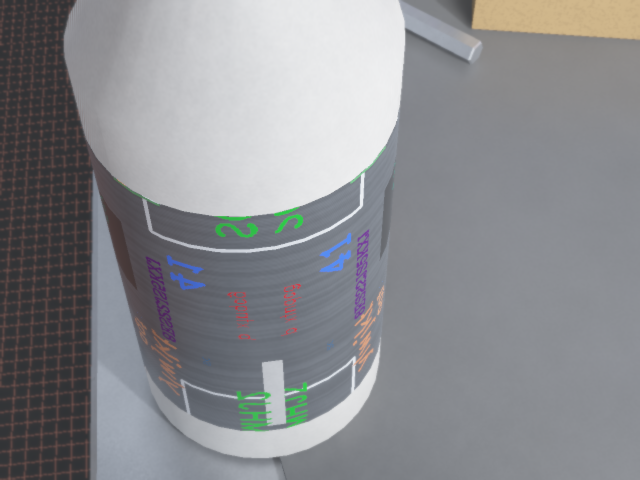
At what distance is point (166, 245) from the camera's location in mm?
209

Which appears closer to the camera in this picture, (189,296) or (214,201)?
(214,201)

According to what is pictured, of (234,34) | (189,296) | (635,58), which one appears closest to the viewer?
(234,34)

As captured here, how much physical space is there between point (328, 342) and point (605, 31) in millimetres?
184

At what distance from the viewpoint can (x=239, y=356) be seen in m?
0.236

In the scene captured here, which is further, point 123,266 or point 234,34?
point 123,266

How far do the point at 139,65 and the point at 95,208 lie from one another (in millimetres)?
155

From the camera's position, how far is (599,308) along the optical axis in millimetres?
304

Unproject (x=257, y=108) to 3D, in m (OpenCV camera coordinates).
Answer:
(-0.010, -0.022, 0.180)

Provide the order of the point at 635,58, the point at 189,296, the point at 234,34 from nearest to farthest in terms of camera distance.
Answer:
the point at 234,34 < the point at 189,296 < the point at 635,58

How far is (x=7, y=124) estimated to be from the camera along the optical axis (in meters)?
1.240

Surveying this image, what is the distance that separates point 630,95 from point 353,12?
0.637 ft

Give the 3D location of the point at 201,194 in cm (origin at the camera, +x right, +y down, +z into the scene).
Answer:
(-2.1, -0.8, 19.2)

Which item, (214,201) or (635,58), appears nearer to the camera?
(214,201)

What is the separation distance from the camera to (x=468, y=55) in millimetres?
358

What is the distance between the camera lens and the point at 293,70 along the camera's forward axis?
0.590 ft

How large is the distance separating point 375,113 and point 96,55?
0.164 ft

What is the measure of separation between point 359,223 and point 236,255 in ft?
0.086

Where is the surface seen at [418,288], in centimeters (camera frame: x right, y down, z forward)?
(2.8, 1.4, 30.8)

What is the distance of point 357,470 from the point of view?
10.79 inches

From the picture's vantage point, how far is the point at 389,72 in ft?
0.635

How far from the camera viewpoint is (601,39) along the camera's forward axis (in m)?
0.370

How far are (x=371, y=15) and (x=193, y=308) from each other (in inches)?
2.86
